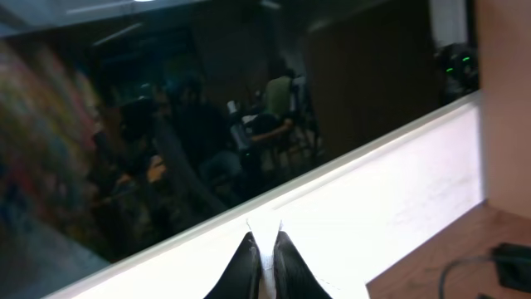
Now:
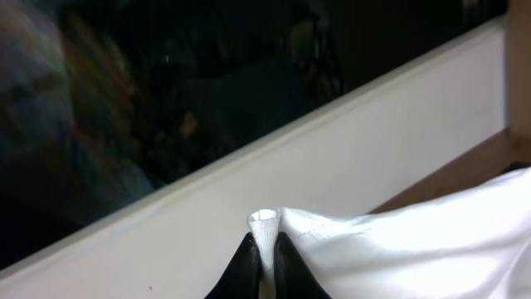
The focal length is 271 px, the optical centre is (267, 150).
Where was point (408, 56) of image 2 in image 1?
[392, 125]
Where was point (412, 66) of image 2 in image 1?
[397, 135]
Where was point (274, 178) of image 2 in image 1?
hidden
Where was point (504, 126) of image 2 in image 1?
[482, 199]
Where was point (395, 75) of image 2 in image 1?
[380, 143]
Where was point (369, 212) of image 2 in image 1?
hidden
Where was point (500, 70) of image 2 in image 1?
[476, 143]
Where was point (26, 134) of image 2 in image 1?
out of view
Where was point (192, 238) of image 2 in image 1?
out of view
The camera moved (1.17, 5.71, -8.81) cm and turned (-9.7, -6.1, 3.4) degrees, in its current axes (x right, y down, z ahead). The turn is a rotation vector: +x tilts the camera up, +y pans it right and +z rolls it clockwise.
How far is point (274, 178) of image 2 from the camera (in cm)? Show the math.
Same point in image 1: hidden, so can't triangulate
Depth ≈ 72.4 cm
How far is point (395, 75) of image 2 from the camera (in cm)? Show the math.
Same point in image 1: (380, 143)
Lens distortion: small
With the camera's turn undone = (380, 143) rotated by (9.7, 6.1, -3.4) degrees = (416, 87)
Parallax in x = 416 - 395 = 21 px
Pixels from centre = 416 - 267 = 149 px
Depth = (focal length * move right - pixels from centre * move ahead) / parallax = (271 * 1.17 - 149 * (-8.81)) / 21 = (317.07 - (-1312.69)) / 21 = 1629.76 / 21 = 77.6 cm
